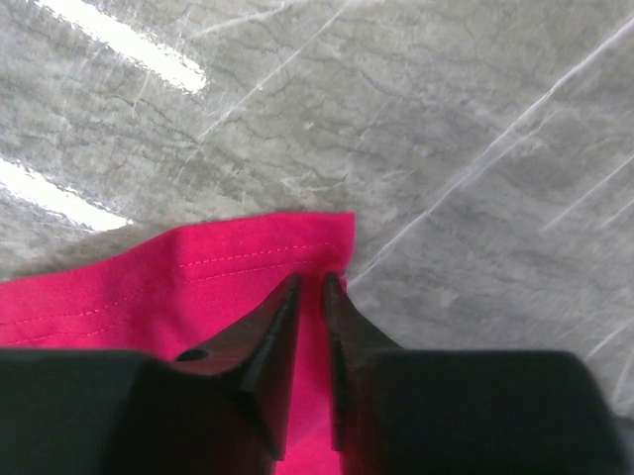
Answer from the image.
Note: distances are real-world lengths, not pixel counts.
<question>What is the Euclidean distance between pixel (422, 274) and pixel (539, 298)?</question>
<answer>approx. 5.6 cm</answer>
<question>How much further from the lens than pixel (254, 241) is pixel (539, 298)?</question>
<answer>approx. 2.5 cm</answer>
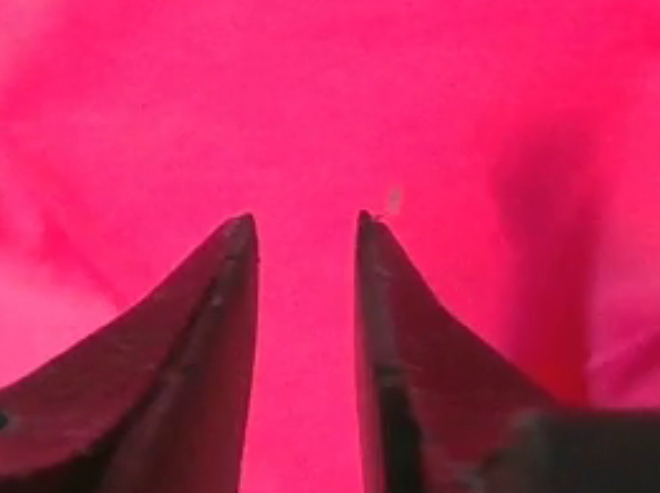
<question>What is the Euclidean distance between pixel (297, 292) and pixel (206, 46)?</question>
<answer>approx. 5.9 cm</answer>
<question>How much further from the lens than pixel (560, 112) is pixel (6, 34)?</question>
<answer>approx. 4.8 cm</answer>
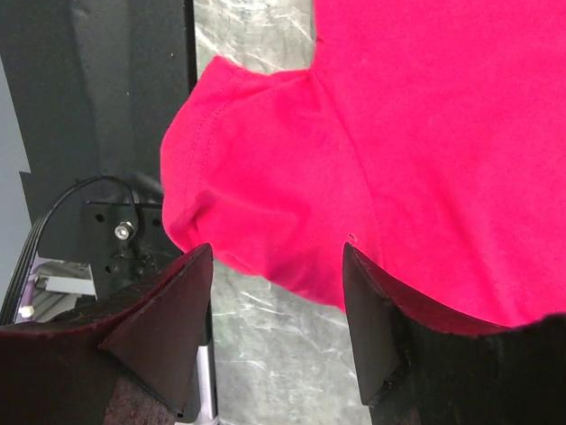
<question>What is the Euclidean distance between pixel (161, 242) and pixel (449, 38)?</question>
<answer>approx. 21.0 cm</answer>
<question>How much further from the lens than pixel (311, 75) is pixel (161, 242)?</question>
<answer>approx. 5.8 cm</answer>
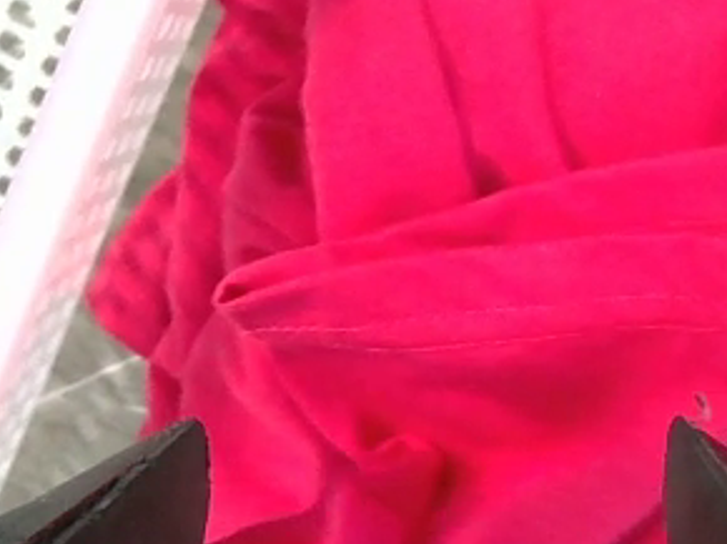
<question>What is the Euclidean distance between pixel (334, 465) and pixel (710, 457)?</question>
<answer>approx. 12.8 cm</answer>
